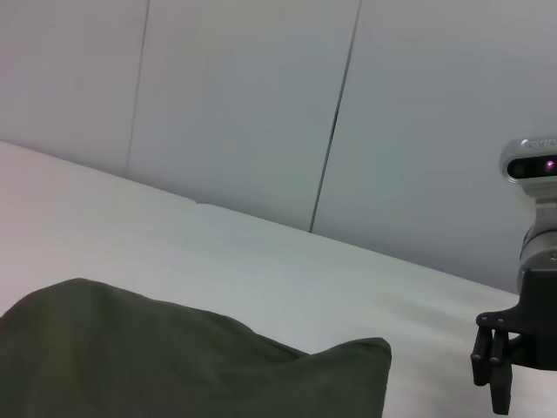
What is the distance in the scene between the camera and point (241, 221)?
864 mm

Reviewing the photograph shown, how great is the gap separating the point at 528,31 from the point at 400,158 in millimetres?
246

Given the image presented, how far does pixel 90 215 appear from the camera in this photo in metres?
0.739

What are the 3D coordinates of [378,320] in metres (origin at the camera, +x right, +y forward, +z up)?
(0.113, 0.570, -0.116)

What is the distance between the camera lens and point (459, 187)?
816 mm

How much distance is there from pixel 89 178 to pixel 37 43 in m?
0.300

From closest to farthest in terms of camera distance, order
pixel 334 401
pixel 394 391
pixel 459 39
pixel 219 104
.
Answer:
pixel 334 401
pixel 394 391
pixel 459 39
pixel 219 104

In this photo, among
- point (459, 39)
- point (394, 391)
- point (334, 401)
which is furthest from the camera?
point (459, 39)

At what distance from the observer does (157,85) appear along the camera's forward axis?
962 millimetres

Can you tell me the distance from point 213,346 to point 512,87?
62.3 centimetres

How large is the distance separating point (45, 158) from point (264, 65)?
465mm

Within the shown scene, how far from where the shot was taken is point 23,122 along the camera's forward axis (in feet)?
3.518

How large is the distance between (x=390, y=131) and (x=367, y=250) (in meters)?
0.193

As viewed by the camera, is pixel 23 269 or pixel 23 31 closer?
pixel 23 269

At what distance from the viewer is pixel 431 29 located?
79.4 cm

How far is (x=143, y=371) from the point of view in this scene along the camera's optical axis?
32.8 centimetres

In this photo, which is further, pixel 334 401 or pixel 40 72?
pixel 40 72

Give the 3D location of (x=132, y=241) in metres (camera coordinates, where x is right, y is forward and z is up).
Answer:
(-0.175, 0.665, -0.036)

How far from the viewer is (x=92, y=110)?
3.332 feet

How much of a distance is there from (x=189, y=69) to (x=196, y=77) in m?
0.020

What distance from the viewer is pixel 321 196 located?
35.06 inches

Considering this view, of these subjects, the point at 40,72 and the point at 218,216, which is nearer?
the point at 218,216

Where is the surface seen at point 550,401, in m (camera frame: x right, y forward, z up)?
(0.243, 0.469, -0.166)
